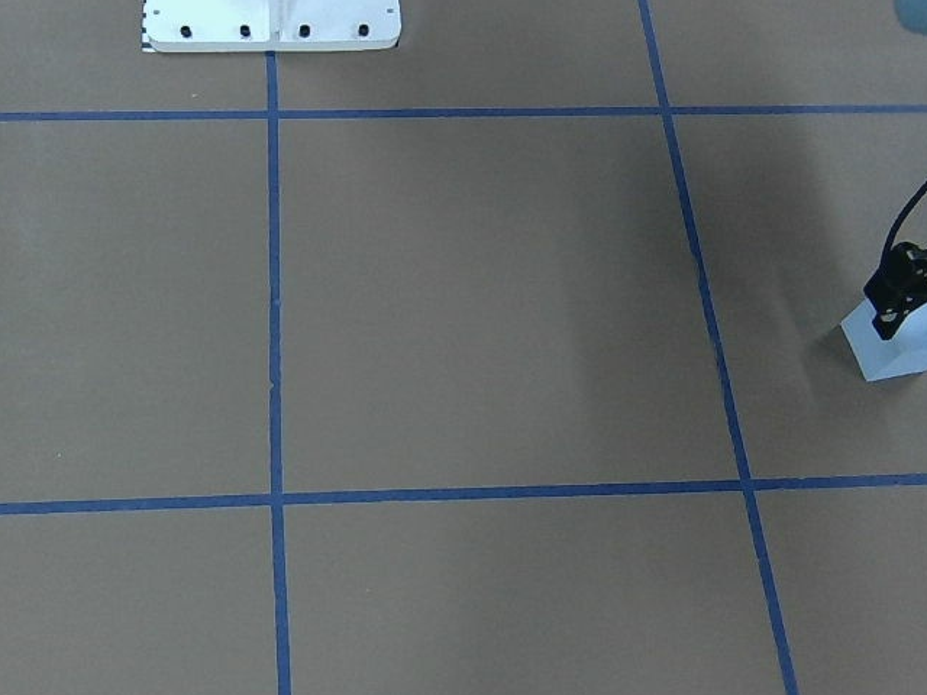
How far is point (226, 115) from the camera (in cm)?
99.8
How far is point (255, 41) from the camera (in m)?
1.02
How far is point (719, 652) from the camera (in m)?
0.80
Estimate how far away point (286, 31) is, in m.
1.02
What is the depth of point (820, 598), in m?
0.82
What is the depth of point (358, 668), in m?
0.78
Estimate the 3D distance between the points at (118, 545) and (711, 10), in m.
0.83
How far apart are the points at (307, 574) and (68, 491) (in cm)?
21.0
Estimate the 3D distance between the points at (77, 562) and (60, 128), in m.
0.43
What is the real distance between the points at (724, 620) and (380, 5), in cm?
68.7
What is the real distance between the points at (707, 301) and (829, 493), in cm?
20.1
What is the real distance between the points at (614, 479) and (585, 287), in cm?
18.8
